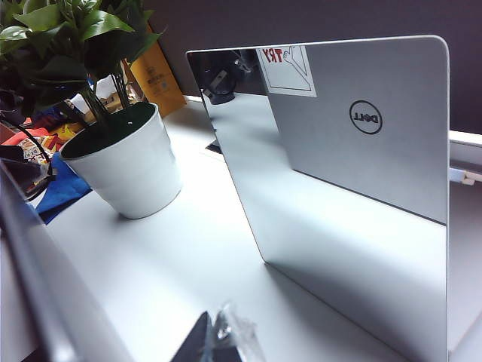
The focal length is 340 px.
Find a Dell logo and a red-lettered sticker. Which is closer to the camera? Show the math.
Dell logo: pixel (365, 118), depth ≈ 16.2 cm
Red-lettered sticker: pixel (288, 69), depth ≈ 18.6 cm
Depths: 16.2 < 18.6
Closer to the camera: Dell logo
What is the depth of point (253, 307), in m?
0.340
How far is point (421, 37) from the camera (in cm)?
12.3
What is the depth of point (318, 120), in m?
0.188
